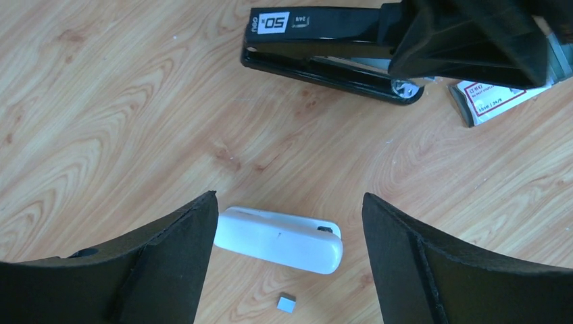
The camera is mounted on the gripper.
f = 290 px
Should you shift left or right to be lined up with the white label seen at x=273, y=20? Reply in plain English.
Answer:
For alignment with the white label seen at x=273, y=20, the direction of travel is left.
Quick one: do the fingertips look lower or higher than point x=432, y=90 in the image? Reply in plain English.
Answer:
In the image, the fingertips appear lower than point x=432, y=90.
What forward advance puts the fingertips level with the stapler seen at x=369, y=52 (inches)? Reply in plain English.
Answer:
Depth-wise, along the approach, the stapler seen at x=369, y=52 lies in front of the fingers by 3.2 in.
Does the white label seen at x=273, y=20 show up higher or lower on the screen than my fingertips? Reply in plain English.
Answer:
In the camera image, the white label seen at x=273, y=20 appears higher than the fingertips.
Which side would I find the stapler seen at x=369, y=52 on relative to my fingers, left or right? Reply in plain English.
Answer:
Aligning the TCP with the stapler seen at x=369, y=52 requires a shift to the right.
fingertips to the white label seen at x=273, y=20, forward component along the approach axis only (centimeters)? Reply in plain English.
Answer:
Along the gripper's pointing direction, the white label seen at x=273, y=20 lies ahead of the fingertips by 10.4 cm.
